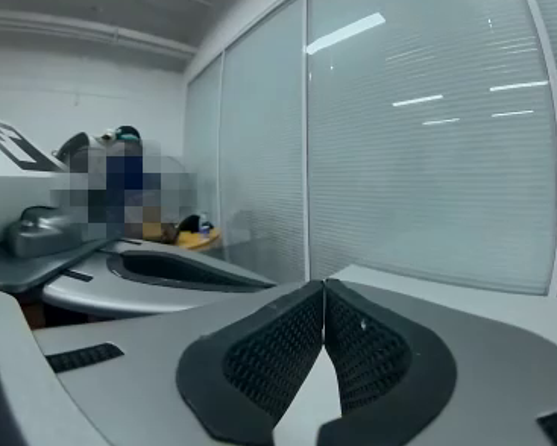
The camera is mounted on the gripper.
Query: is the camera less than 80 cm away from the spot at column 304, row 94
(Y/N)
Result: N.
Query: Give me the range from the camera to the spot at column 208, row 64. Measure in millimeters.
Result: 2023 mm.
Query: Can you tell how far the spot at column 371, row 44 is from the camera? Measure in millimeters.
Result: 755 mm.
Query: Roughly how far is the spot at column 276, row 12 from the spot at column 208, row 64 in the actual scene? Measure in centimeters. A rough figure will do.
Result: 113 cm.
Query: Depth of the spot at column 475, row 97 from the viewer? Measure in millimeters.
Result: 512 mm.
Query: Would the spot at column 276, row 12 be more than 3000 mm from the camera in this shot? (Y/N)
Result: N.
